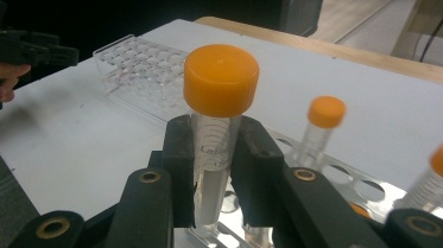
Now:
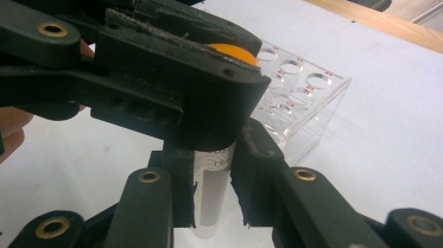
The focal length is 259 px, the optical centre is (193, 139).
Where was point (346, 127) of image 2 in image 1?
hidden
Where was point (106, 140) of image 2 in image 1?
[76, 118]
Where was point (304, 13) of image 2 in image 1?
[210, 34]
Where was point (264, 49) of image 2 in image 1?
[162, 49]
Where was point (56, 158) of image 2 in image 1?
[45, 131]
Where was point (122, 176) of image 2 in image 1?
[88, 132]
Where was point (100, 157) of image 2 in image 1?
[73, 126]
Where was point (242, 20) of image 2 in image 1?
[168, 43]
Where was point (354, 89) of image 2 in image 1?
hidden
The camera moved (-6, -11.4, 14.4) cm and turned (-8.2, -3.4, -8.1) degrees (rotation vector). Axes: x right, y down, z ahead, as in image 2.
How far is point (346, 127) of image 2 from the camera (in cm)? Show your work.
Same point in image 1: hidden, so can't triangulate
Estimated depth ~ 25.1 cm
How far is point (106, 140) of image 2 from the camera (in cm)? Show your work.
Same point in image 1: (76, 118)
Lens distortion: small
With the camera's turn undone = (76, 118) rotated by (8.2, 3.4, 8.1) degrees = (98, 66)
Disparity in y = 66 - 140 = -74 px
Pixels from centre = 66 - 139 = -73 px
Depth = (focal length * move down - pixels from centre * move ahead) / disparity = (259 * (-11.4) - (-73) * 14.4) / (-74) = (-2952.6 - (-1051.2)) / (-74) = -1901.4 / (-74) = 25.7 cm
